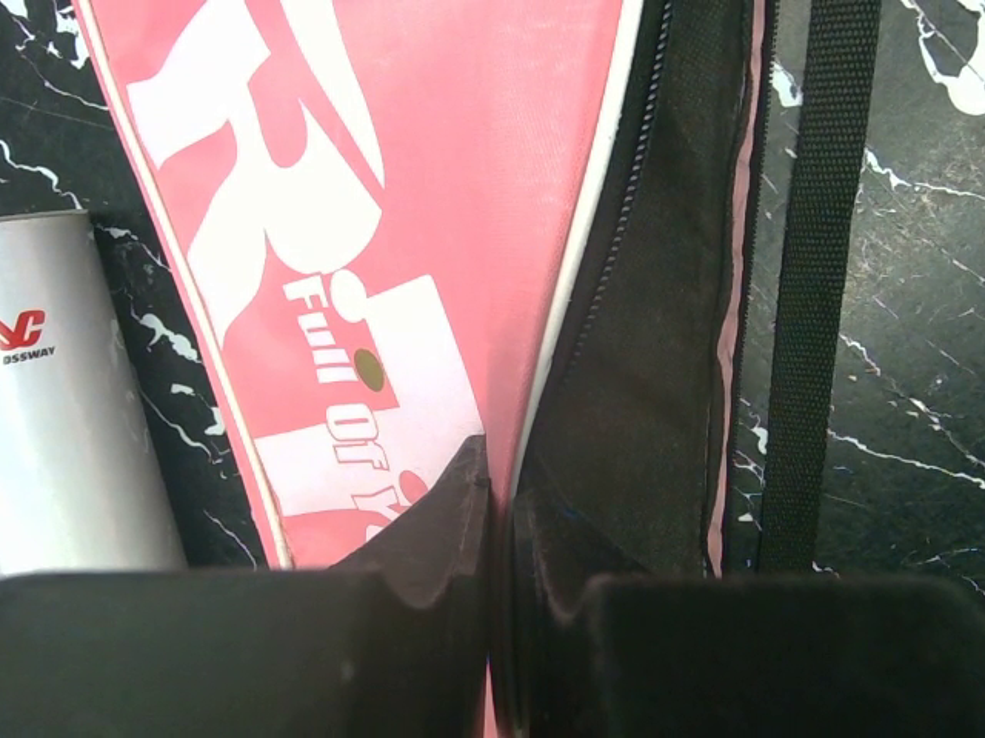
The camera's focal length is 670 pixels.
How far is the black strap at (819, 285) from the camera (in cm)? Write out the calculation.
Physical size ≈ 1.9 cm
Edge pixels: (780, 281), (841, 288)
Apparent size = √((841 - 780)² + (288 - 281)²) = 61 px
Depth = focal length × physical size / apparent size = 670 × 1.9 / 61 = 20.9 cm
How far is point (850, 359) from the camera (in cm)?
21.6
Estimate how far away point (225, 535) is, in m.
0.30
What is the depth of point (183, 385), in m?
0.28
